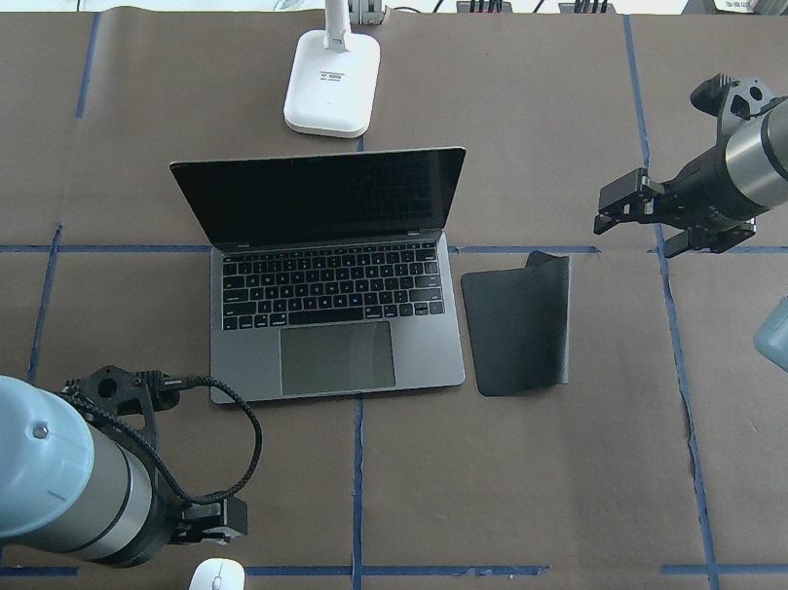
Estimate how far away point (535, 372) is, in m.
0.827
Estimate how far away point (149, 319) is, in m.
0.860
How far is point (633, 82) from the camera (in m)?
0.996
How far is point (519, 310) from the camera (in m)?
0.863
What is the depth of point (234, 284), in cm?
86.6
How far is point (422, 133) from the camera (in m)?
0.970
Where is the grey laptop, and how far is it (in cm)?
(356, 251), 88.9 cm
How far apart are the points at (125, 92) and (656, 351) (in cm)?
81.0
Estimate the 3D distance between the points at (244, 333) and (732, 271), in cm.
63.7
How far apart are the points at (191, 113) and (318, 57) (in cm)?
19.8
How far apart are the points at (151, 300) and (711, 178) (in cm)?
64.8
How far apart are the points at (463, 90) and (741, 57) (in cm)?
42.7
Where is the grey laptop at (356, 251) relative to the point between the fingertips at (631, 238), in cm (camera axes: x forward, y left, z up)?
13.0, 31.1, 0.0
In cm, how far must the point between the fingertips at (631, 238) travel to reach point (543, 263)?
14.7
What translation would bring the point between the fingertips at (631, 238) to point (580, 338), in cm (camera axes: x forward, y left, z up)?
9.8, 2.8, -11.3
